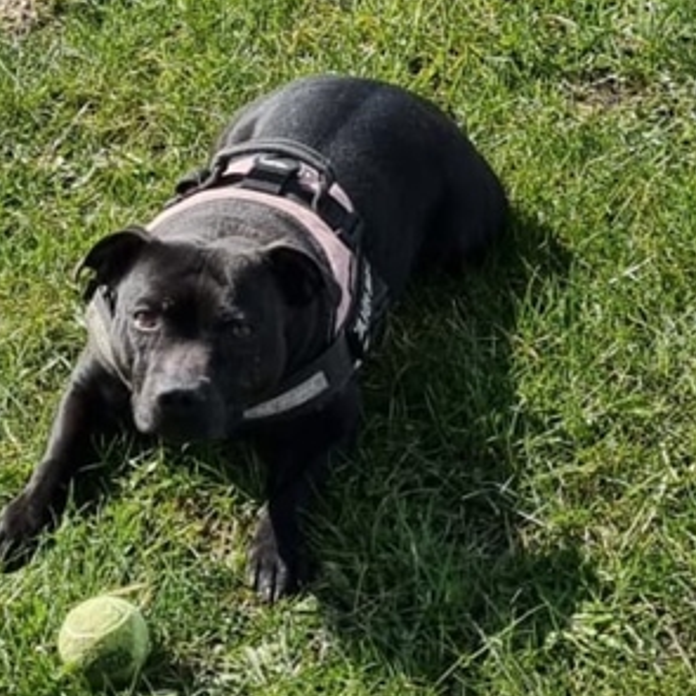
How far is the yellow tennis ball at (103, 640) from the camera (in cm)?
316.0
